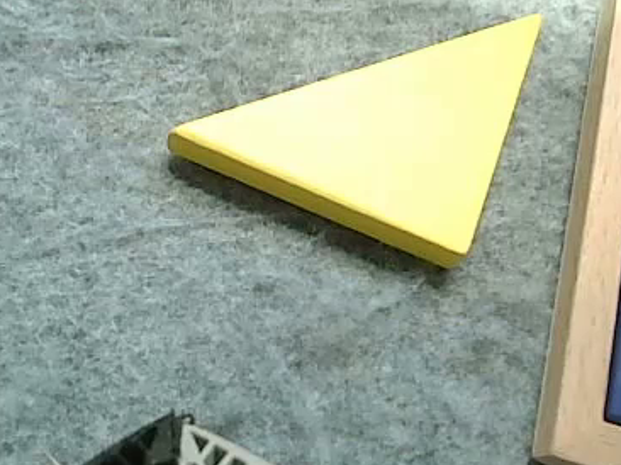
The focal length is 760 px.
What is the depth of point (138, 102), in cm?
17.3
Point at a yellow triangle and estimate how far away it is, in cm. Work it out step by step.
Pixel: (386, 148)
Edge pixels: (352, 72), (407, 250)
Size in pixels = sqrt((407 - 352)^2 + (250 - 72)^2) = 186 px
Actual size: about 4.2 cm
Distance from the camera = focal length * actual size / size in pixels = 760 * 4.2 / 186 = 17.2 cm
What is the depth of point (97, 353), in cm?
15.6
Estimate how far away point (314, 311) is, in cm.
16.3
